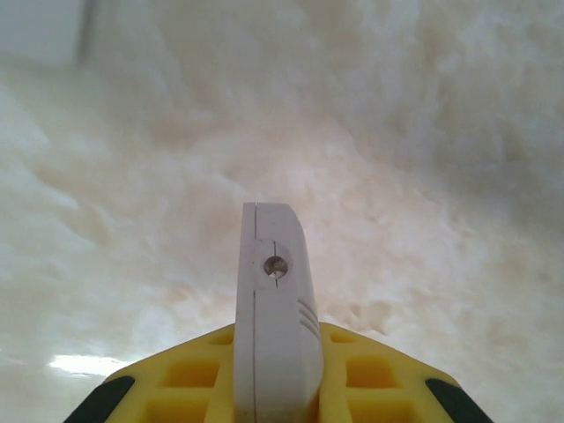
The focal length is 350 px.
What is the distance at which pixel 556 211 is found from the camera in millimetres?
343

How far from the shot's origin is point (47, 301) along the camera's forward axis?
0.181m

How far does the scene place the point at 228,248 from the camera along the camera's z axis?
0.216 meters

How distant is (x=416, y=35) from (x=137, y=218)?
0.755 feet

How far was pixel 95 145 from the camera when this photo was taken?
0.181m

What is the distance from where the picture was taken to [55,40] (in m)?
0.156

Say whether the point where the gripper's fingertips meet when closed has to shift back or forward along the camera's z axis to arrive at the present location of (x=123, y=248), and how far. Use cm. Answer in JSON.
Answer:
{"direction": "forward", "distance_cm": 9.8}

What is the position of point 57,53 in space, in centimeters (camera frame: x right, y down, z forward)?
(-10.0, -7.4, 15.8)

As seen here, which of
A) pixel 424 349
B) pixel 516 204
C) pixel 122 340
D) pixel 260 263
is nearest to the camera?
pixel 260 263

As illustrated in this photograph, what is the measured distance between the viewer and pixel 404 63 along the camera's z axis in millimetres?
249

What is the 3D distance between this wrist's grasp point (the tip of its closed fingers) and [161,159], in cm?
13.6

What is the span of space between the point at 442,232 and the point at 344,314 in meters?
0.109

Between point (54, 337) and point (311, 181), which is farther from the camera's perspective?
point (311, 181)

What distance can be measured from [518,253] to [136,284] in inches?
13.31

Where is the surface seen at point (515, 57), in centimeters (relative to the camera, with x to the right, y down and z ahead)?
(20.3, -13.3, 29.2)

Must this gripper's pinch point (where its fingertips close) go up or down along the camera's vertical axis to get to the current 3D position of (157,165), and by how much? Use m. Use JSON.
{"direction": "up", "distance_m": 0.062}

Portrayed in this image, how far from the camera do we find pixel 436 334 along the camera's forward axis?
0.298m

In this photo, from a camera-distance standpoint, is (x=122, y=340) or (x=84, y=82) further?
(x=122, y=340)

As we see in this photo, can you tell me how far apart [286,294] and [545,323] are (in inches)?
16.54

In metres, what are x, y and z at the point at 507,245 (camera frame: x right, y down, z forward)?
(0.215, 0.029, 0.320)

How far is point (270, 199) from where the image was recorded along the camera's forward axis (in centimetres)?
22.3

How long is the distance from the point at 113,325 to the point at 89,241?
0.163ft

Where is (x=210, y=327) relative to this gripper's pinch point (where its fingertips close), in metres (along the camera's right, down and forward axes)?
(-0.042, 0.037, 0.124)

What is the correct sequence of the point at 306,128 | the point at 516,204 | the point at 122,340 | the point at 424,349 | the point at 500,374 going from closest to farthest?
the point at 122,340, the point at 306,128, the point at 424,349, the point at 516,204, the point at 500,374

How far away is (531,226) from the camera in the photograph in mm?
330

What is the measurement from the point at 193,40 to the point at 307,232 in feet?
0.445
